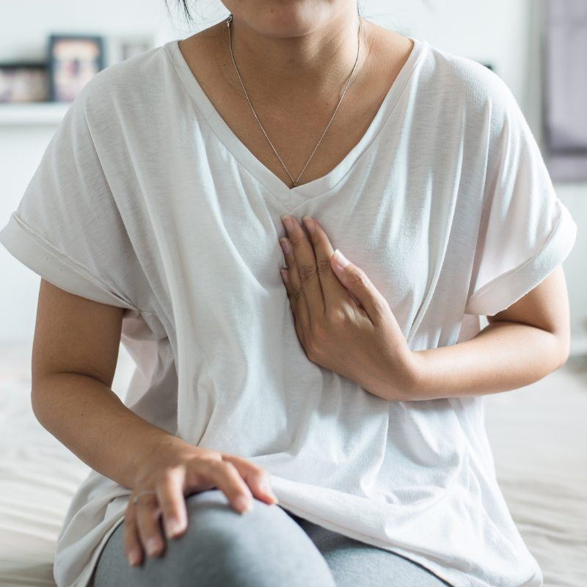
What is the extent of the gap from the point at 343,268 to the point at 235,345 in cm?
14

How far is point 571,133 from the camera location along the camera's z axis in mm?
2779

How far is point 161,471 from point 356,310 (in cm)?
27

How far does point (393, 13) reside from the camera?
2777 mm

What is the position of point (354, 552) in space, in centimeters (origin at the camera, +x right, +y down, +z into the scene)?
(6, 25, 80)

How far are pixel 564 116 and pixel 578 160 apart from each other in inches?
6.4

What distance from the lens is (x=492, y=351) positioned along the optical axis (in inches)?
38.0

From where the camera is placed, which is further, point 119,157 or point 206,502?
point 119,157

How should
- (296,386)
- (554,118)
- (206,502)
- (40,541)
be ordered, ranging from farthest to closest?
(554,118) > (40,541) > (296,386) > (206,502)

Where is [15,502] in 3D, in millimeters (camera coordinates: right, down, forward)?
(-446, 336, 1351)

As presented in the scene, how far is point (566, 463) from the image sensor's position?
1.53 metres

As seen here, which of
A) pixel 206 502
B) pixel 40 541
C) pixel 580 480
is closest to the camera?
pixel 206 502

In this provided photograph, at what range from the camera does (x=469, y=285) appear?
99cm

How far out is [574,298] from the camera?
2934mm

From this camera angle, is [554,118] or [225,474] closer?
[225,474]

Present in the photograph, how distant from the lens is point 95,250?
929 millimetres

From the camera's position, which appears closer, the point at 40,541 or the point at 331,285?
the point at 331,285

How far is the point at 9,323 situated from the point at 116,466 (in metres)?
2.11

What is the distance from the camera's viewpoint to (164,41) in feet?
8.80

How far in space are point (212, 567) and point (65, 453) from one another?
40.3 inches

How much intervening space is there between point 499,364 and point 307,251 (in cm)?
26

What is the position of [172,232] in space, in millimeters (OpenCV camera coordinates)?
(-132, -66, 918)

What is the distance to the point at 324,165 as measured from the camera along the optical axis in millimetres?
952
